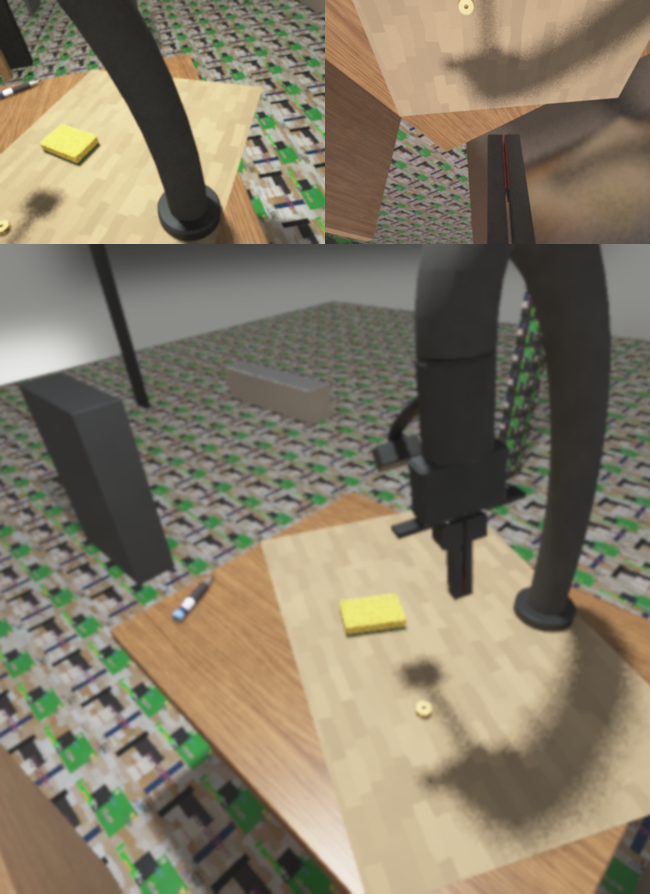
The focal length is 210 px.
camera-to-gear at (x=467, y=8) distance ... 11.0 in
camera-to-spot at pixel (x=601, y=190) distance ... 15.3 in
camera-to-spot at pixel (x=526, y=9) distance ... 11.8 in
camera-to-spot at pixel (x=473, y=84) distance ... 14.8 in
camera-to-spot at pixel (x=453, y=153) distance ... 58.1 in
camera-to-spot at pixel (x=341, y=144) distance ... 19.8 in
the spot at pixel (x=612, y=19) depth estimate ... 12.7 in
